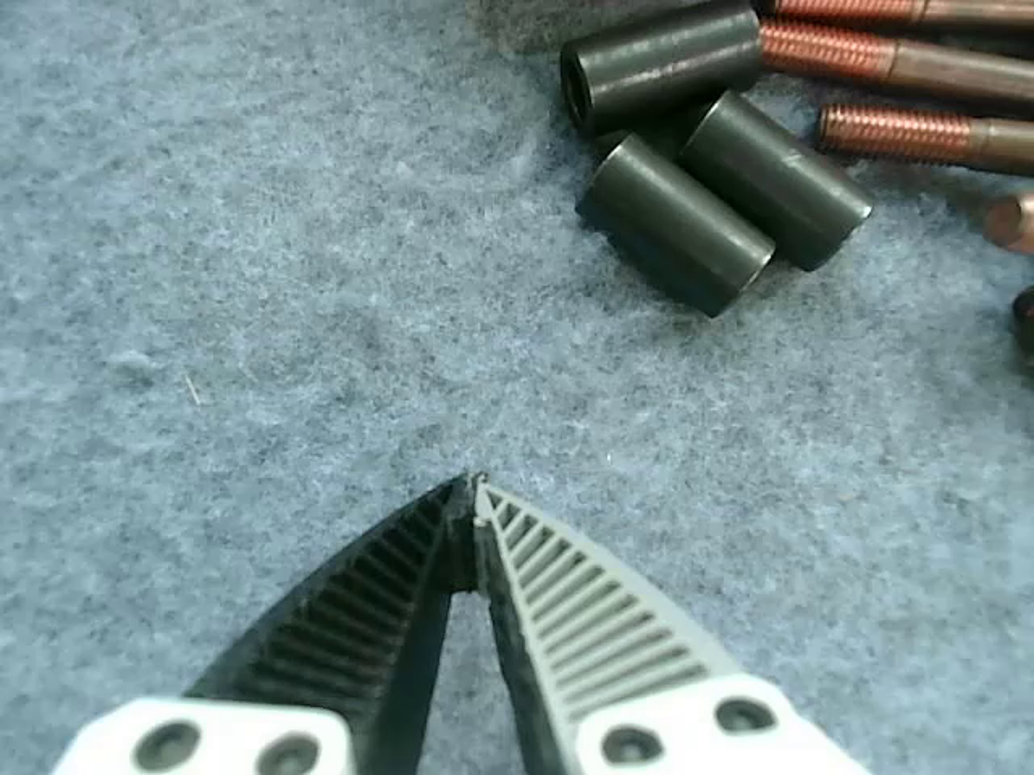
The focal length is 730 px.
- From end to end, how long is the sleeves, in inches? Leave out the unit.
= 1.3
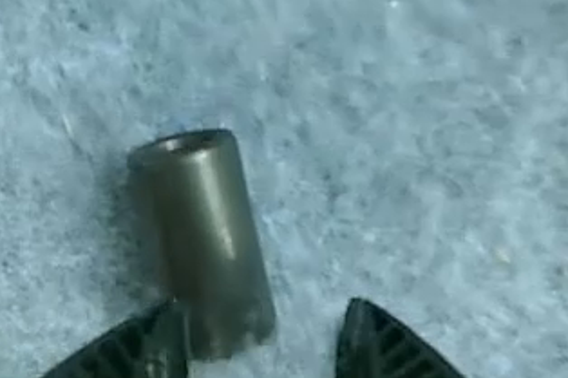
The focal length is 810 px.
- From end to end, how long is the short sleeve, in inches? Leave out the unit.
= 1.4
